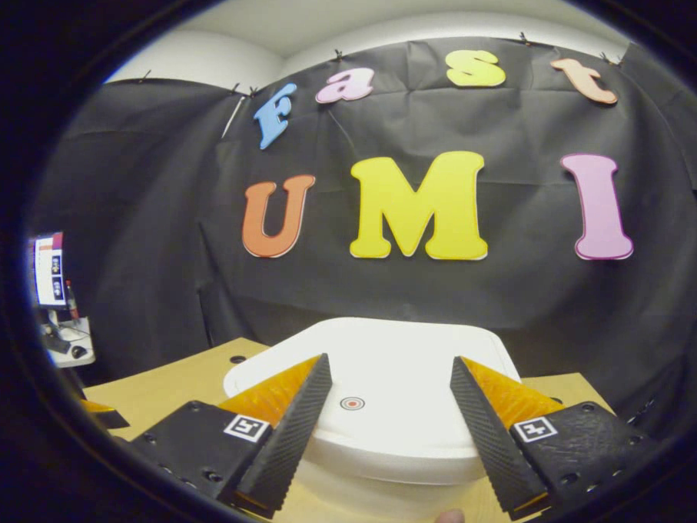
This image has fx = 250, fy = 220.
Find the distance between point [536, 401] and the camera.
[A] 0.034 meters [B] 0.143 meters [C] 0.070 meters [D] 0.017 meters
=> [C] 0.070 meters
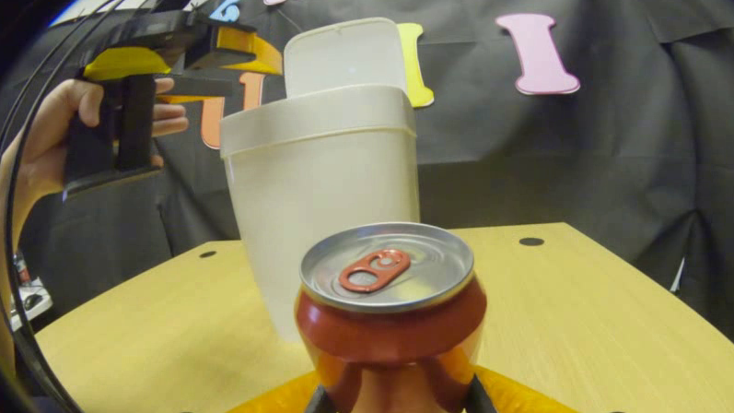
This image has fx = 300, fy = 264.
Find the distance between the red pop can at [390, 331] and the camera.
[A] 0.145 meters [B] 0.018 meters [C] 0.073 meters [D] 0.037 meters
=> [C] 0.073 meters
